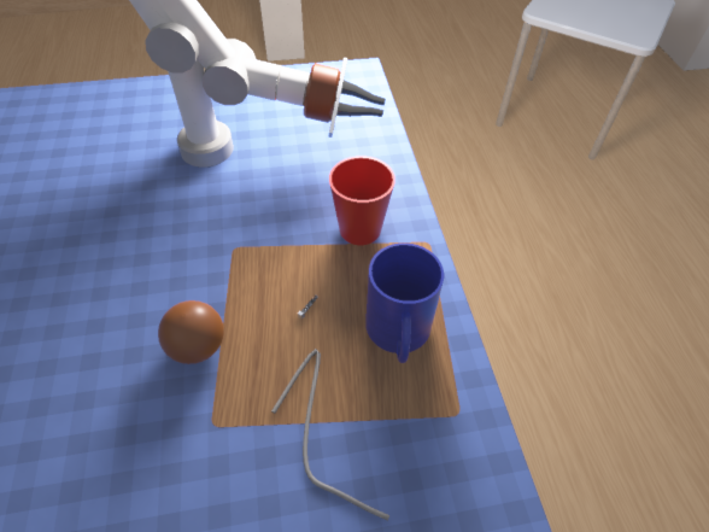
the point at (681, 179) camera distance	194 cm
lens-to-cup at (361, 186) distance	74 cm
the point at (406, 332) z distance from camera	55 cm
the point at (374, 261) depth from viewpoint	59 cm
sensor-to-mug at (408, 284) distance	66 cm
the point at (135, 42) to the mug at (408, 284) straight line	235 cm
